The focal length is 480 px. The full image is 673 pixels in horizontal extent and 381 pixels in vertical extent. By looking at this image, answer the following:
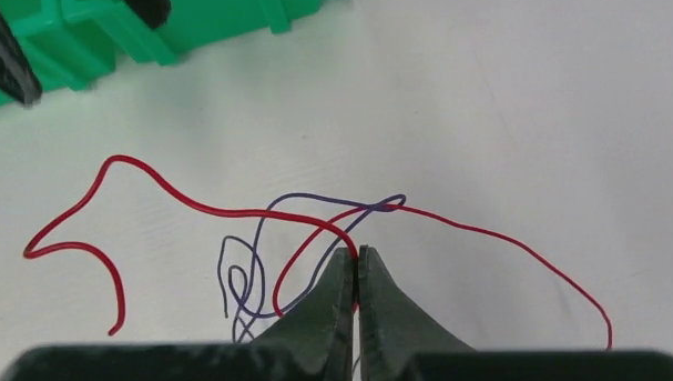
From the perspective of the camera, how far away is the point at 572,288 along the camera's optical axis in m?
0.31

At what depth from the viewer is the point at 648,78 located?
0.34 metres

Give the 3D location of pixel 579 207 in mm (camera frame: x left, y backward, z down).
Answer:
(-168, -321, 11)

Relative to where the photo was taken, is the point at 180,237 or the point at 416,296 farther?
the point at 180,237

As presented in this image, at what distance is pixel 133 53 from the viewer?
361 millimetres

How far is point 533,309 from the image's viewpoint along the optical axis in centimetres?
30.8

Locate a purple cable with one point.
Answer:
[243, 263]

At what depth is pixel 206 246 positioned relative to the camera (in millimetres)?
342

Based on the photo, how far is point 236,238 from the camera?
34.1 cm

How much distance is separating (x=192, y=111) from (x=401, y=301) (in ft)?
1.01

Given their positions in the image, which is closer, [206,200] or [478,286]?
[478,286]

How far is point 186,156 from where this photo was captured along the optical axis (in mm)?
360

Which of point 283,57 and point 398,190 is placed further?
point 283,57

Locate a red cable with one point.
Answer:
(177,194)

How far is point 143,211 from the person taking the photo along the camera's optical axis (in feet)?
1.16

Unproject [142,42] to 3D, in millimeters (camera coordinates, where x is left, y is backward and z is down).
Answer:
(135, -344, -103)

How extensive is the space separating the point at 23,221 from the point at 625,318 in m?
0.43

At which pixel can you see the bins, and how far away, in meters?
(222, 9), 0.339 meters

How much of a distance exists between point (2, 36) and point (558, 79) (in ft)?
1.08

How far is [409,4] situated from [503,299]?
0.23 meters
